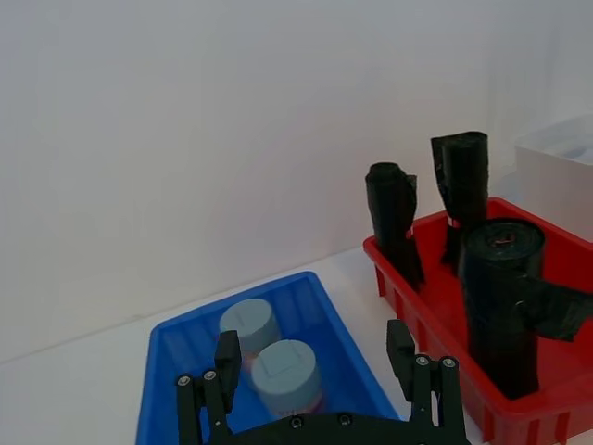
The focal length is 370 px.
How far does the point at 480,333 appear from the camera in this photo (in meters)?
0.235

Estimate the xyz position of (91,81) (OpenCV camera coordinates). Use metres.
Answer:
(-0.217, -0.143, 0.380)

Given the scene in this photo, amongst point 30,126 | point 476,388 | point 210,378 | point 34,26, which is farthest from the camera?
point 30,126

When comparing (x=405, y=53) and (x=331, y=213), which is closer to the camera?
(x=405, y=53)

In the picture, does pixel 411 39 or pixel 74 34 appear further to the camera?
pixel 411 39

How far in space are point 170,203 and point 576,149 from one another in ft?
1.813

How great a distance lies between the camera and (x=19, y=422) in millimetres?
390

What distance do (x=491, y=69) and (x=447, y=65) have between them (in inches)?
2.63

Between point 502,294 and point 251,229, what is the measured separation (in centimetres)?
33.6

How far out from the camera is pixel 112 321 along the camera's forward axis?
0.492 m

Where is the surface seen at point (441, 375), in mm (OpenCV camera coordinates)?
(59, 65, 150)

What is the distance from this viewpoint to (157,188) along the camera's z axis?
1.441 ft

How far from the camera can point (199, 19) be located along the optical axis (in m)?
0.383

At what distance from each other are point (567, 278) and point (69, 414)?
20.87 inches

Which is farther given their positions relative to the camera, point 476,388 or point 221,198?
point 221,198

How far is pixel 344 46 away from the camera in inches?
16.87

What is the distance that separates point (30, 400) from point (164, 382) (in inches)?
8.74

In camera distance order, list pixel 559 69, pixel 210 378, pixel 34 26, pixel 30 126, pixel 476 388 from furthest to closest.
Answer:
pixel 559 69 > pixel 30 126 > pixel 34 26 > pixel 476 388 > pixel 210 378

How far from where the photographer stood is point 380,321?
1.326 ft

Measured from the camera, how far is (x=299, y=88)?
43.5cm

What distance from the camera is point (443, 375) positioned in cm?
14.9

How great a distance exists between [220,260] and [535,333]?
37.2cm

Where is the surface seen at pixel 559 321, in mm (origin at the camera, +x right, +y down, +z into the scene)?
(145, 58, 200)
